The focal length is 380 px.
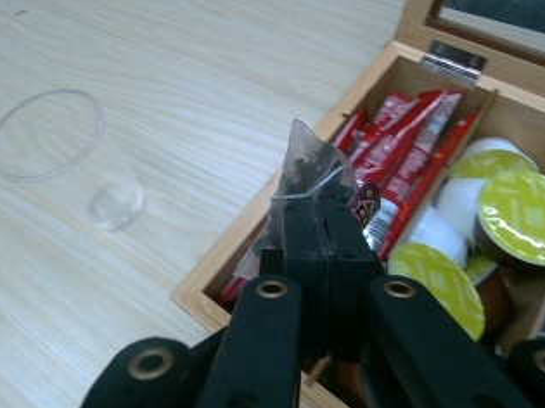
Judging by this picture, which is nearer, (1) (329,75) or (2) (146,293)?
(2) (146,293)

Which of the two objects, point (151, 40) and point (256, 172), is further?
point (151, 40)

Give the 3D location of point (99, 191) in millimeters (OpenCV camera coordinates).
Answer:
(-118, -9, 259)

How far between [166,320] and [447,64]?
0.847ft

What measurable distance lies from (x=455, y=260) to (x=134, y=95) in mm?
320

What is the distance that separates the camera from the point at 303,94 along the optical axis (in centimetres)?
35.0

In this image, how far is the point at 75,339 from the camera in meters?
0.26

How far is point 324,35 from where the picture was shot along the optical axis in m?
0.39

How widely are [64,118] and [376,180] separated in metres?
0.22

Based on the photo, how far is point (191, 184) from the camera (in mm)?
313

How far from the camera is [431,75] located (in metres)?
0.26

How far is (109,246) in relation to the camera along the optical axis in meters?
0.29

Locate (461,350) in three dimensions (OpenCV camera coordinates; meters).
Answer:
(0.028, 0.022, 0.056)

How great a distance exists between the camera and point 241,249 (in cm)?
20.4

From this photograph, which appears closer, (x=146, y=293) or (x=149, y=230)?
(x=146, y=293)

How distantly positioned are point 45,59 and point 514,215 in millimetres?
463

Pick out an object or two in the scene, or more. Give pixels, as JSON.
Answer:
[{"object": "pyramid tea bag", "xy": [307, 165]}]

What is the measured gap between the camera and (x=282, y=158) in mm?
317
